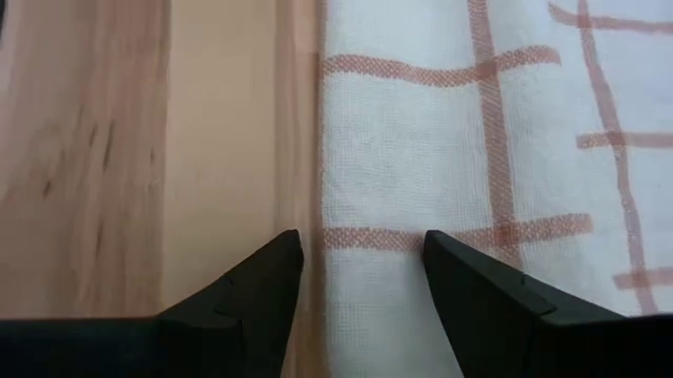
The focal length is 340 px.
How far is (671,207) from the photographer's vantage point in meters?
0.134

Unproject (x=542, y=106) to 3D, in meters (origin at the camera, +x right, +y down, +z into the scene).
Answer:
(0.075, -0.030, 0.123)

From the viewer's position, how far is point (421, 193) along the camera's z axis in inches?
4.49

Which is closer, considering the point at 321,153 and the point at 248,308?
the point at 248,308

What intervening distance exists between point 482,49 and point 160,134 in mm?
117

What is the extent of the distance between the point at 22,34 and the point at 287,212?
94mm

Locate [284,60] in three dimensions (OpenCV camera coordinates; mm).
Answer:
(-17, -44, 115)

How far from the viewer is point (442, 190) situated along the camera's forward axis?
0.380 ft

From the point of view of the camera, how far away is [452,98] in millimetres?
124

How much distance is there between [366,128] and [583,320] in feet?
0.254

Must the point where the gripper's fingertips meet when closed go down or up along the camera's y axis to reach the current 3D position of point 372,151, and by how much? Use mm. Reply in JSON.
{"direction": "up", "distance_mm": 31}

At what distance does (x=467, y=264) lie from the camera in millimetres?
80

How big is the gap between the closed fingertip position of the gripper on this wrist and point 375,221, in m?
0.009

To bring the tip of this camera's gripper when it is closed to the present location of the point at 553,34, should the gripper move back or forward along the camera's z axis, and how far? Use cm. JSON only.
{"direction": "forward", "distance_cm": 2.7}

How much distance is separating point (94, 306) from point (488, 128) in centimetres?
13.6

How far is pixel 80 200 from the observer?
0.315ft

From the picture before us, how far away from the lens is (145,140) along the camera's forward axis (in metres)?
0.102

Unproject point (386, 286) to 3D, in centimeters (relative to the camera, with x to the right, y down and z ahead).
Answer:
(1.6, 3.0, 10.5)

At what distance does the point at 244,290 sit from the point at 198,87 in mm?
72

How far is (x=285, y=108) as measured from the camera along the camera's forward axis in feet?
0.370

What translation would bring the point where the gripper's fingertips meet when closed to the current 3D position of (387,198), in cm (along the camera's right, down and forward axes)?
(0.6, -1.6, 0.1)

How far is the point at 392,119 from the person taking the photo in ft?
0.381

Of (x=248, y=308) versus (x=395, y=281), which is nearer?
(x=248, y=308)

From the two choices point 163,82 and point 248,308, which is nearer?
point 248,308
